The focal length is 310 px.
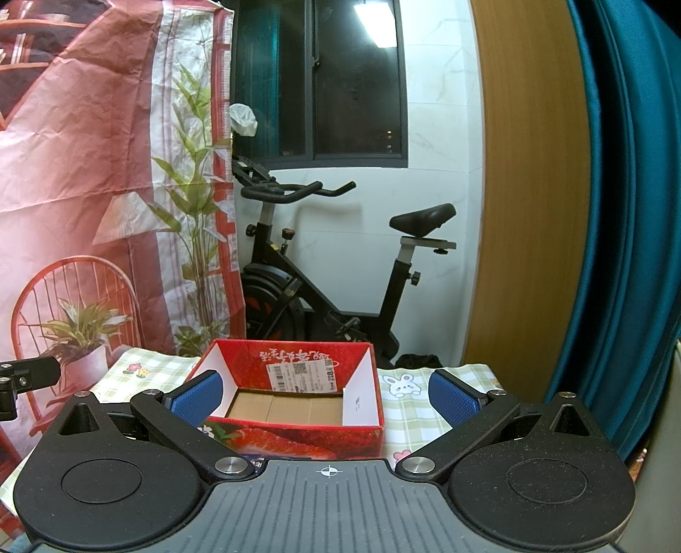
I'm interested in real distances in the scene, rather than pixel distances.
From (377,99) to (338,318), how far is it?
1098mm

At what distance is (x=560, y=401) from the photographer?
70mm

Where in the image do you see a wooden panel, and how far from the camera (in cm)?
(524, 170), 62.0 cm

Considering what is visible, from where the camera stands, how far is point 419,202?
1.332 metres

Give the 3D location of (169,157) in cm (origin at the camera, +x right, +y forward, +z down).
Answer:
(-48.6, 83.6, -43.6)

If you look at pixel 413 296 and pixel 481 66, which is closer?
pixel 481 66

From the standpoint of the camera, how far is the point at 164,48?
26.59 inches

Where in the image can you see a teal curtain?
(630, 213)

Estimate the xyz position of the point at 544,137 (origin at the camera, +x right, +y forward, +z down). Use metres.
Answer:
(0.537, 0.569, -0.393)

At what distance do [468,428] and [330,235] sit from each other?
4.854 feet

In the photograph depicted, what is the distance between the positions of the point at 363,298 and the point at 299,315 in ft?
1.144

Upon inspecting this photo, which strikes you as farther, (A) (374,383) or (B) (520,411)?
(A) (374,383)

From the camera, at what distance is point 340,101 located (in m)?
1.410

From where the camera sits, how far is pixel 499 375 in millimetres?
808

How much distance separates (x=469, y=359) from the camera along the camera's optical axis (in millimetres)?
832

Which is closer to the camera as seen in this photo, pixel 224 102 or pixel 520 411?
pixel 520 411

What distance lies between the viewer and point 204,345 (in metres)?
1.119

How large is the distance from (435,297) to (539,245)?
772 mm

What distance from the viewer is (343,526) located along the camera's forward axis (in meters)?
0.042
